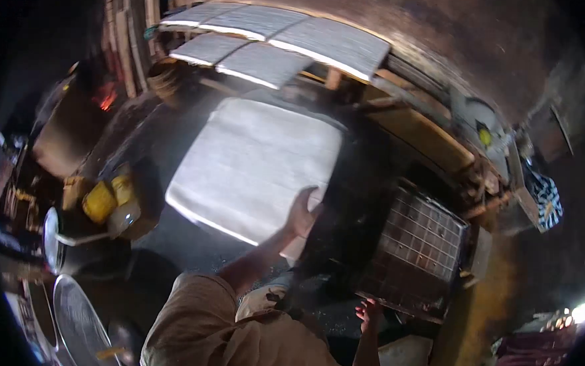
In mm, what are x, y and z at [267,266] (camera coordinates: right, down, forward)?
(-57, 186, 431)

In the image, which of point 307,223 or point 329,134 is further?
point 329,134

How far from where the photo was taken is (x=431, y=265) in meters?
0.754

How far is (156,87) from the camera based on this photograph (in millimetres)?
1309

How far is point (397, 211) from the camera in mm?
836

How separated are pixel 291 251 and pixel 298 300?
34.63 inches

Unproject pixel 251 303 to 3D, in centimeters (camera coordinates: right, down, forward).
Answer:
(-11.3, 31.9, 46.9)

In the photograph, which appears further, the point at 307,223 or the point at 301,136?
the point at 301,136

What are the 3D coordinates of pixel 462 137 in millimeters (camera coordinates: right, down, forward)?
(864, -241, 756)

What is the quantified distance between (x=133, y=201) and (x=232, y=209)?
3.483 feet

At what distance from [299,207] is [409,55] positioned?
3.811ft

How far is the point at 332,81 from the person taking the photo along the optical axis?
91.9cm

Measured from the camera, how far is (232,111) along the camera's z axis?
73.4 cm

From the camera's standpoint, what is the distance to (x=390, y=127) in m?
1.450

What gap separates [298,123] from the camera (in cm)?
73.0

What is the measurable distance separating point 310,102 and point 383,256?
0.963m

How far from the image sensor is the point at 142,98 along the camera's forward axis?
68.15 inches

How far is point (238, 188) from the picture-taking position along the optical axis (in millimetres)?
666

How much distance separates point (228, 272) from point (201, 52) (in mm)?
1487

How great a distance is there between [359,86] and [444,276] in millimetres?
1354
